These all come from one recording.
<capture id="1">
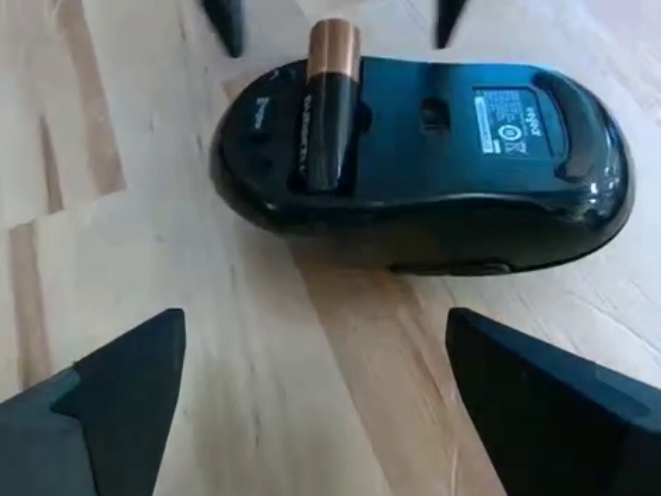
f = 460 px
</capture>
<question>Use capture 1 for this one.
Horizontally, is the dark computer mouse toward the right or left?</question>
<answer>right</answer>
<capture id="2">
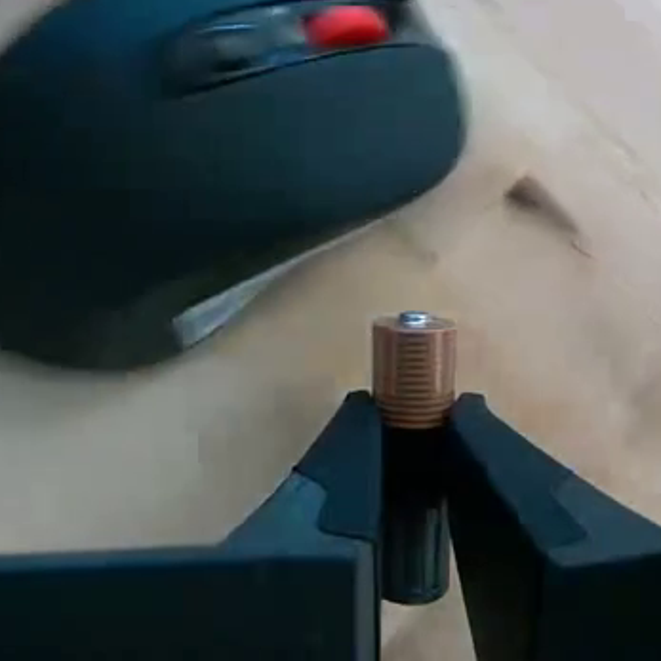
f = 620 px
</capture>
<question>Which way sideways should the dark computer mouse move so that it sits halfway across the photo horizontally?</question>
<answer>right</answer>
